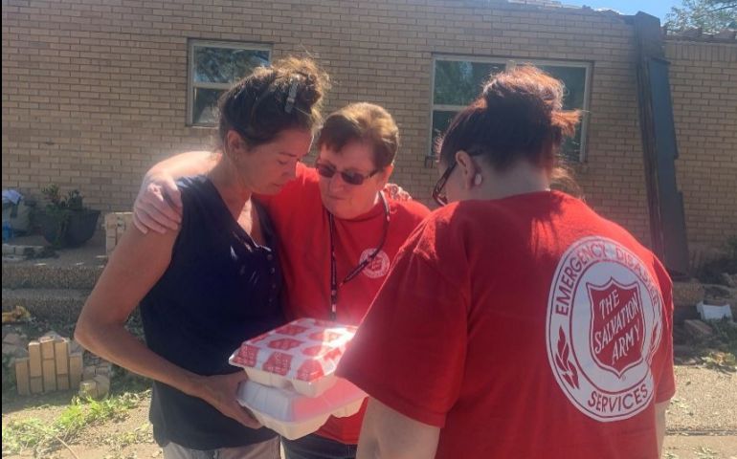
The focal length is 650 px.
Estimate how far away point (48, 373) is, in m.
4.797
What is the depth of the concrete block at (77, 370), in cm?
483.6
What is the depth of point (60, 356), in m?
4.807
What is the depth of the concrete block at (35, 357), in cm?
476.6
